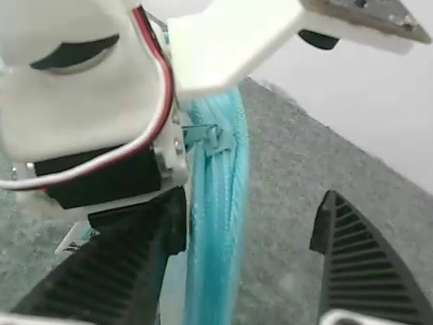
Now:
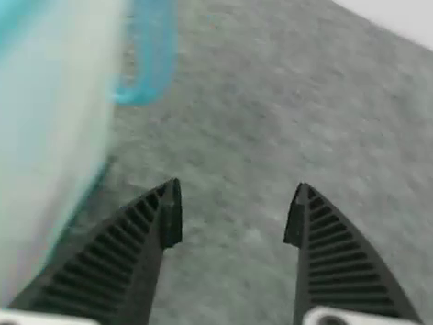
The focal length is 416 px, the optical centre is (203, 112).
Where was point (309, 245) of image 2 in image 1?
on the gripper
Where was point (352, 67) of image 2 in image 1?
[403, 225]
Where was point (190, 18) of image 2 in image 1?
[265, 159]
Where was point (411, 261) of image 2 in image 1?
out of view
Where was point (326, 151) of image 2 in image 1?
hidden
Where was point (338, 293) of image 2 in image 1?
on the gripper
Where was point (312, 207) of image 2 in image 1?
on the gripper
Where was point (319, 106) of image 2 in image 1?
hidden
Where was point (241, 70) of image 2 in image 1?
[304, 209]
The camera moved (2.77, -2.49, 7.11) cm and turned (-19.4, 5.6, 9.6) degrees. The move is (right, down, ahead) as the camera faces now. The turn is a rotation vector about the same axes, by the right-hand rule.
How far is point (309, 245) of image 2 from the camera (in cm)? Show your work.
In image 1: it moves with the camera, so can't triangulate
Estimated depth ≈ 10.3 cm
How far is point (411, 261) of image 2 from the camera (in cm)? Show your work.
In image 1: out of view, so can't triangulate
Estimated depth ≈ 28.3 cm
